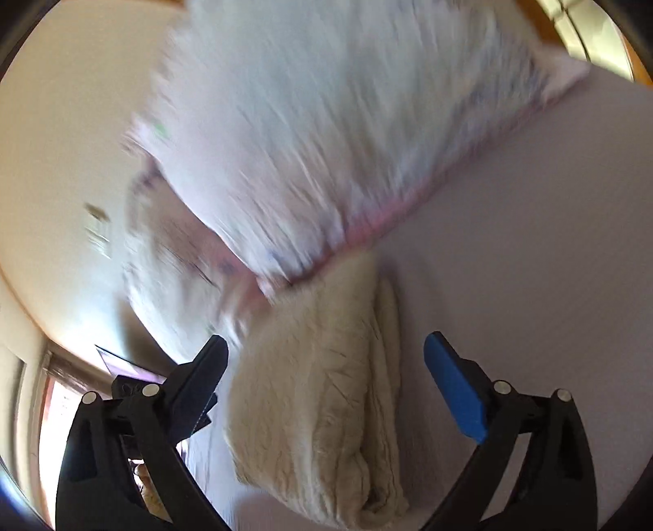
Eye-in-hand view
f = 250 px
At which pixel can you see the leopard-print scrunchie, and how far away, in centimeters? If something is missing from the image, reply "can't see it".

can't see it

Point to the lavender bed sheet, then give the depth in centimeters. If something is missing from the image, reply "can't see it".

[530, 245], 11.9 centimetres

